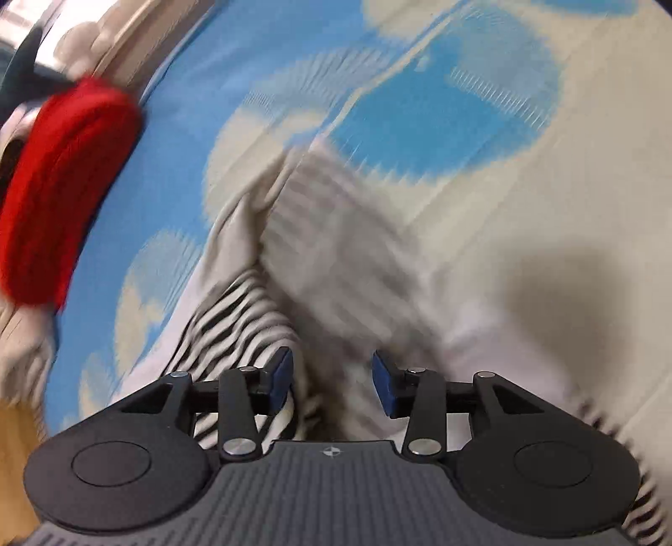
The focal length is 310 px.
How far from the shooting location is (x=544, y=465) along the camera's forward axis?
44 millimetres

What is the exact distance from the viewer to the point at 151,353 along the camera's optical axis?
1.114 ft

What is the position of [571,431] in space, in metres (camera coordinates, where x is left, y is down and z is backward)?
(-0.056, 0.035, -0.052)

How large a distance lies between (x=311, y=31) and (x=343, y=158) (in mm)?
250

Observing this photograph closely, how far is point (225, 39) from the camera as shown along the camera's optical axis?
1.454ft

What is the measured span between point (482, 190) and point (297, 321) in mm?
176

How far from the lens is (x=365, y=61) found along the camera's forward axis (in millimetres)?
277

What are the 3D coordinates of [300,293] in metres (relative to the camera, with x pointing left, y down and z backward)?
(0.028, 0.008, -0.257)

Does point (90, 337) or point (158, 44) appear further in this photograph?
point (158, 44)

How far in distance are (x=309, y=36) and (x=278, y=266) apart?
325mm

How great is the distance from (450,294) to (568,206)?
4.32 inches

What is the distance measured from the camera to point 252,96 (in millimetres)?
351

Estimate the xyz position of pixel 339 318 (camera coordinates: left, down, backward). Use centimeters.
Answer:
(-0.4, 2.6, -23.8)

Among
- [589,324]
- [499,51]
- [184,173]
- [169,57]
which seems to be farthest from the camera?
[169,57]

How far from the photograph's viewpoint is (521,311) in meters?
0.18

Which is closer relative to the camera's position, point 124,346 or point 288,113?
point 288,113

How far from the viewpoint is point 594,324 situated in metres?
0.15

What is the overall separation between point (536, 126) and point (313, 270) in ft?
0.72

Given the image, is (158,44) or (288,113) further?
(158,44)

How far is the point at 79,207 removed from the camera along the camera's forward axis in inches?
20.20

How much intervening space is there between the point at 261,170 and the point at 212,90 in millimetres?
241

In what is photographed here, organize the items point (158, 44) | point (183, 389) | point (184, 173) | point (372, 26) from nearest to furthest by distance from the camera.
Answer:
point (183, 389)
point (372, 26)
point (184, 173)
point (158, 44)

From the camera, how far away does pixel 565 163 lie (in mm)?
174
